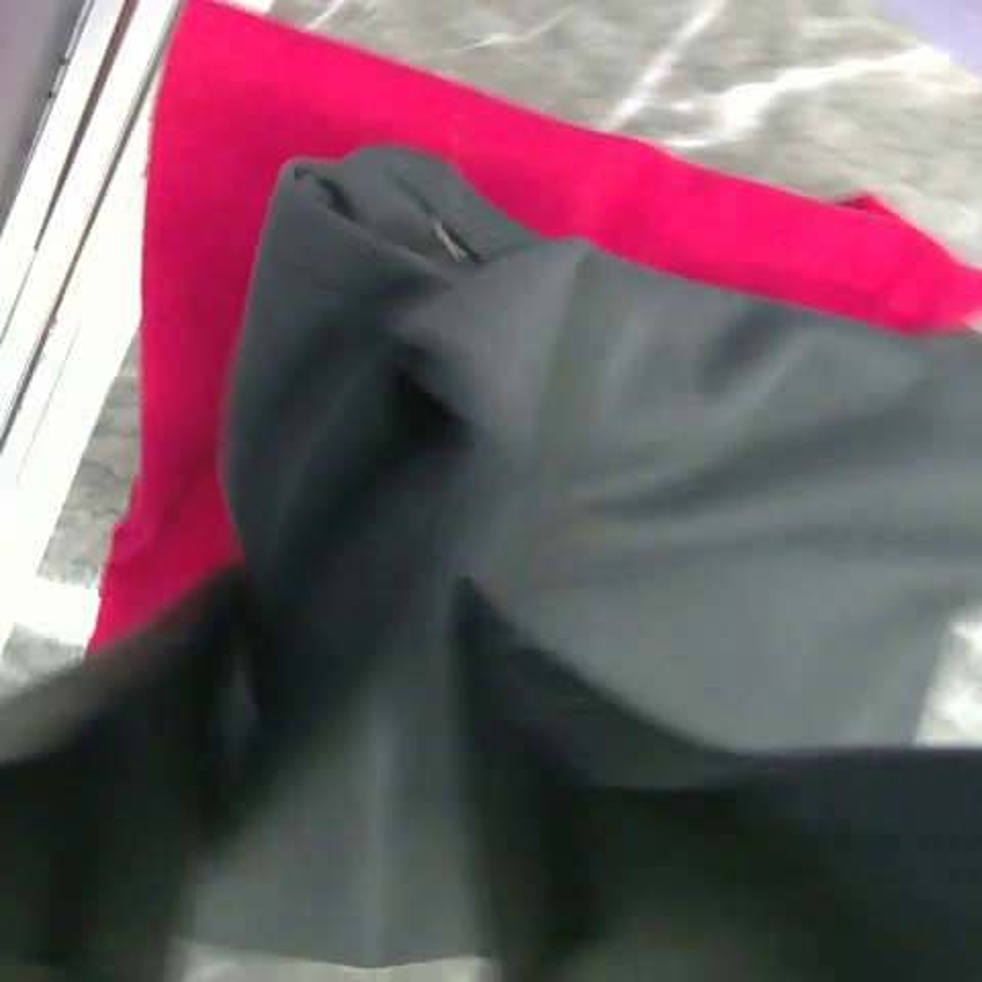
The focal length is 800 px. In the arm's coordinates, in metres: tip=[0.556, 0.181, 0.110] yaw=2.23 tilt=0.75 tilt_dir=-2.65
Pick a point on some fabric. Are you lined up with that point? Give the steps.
Fabric: pixel (637, 520)
Spot straight below the gripper: (341, 591)
Gap right in the image ≈ 0.084 m
Gap up in the image ≈ 0.003 m
Image right, in the arm's axes = (cos(yaw), sin(yaw)) = (cos(2.23), sin(2.23)) = (-0.612, 0.790)
Image up, in the arm's axes = (-sin(yaw), cos(yaw)) = (-0.790, -0.612)
Move = gap right × image right + gap up × image up = 0.084 × (-0.612, 0.790) + 0.003 × (-0.790, -0.612) = (-0.054, 0.065) m
New position = tip + move = (0.556, 0.181) + (-0.054, 0.065) = (0.502, 0.246) m
Distance to move = √((-0.054)² + 0.065²) = 0.085 m
Lined up (within 0.02 m)? 0.085 ≥ 0.02, so no
